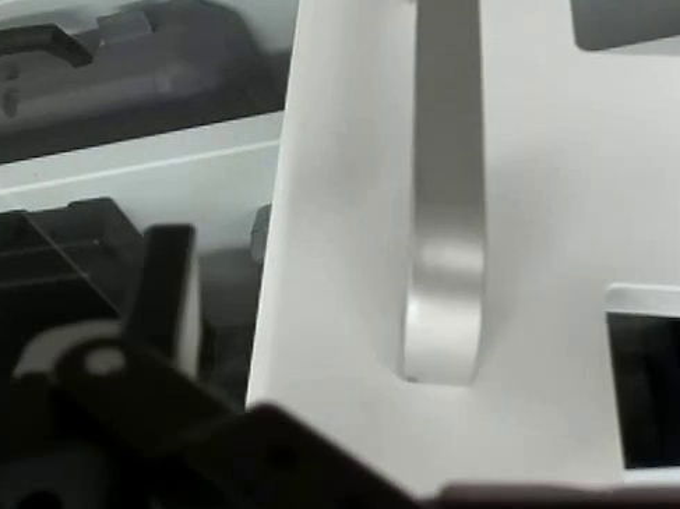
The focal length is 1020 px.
For this image, determine the depth of the spot at pixel column 176, row 116. Answer in a sentence.
=> The spot at pixel column 176, row 116 appears at a camera distance of 727 millimetres.
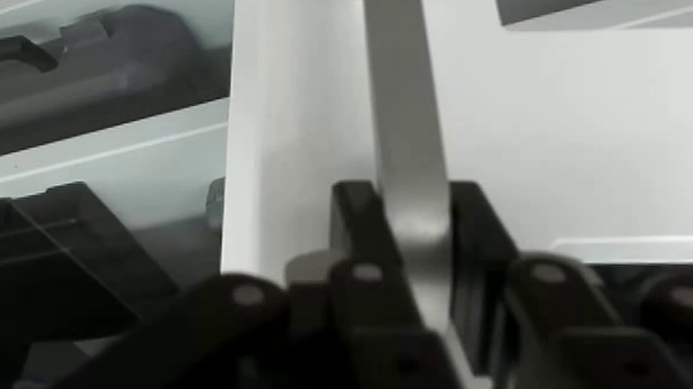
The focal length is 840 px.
For this image, determine the depth of the spot at pixel column 75, row 114. Answer in a sentence.
=> The spot at pixel column 75, row 114 appears at a camera distance of 705 millimetres.
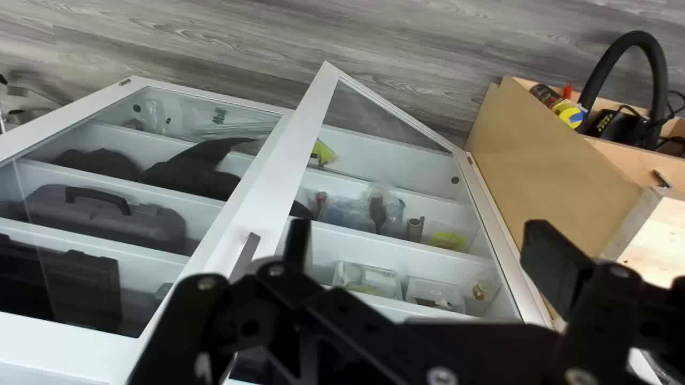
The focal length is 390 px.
For this image, determine the depth of the spot at pixel column 385, row 368. Answer in a sentence.
=> The spot at pixel column 385, row 368 appears at a camera distance of 72 millimetres.
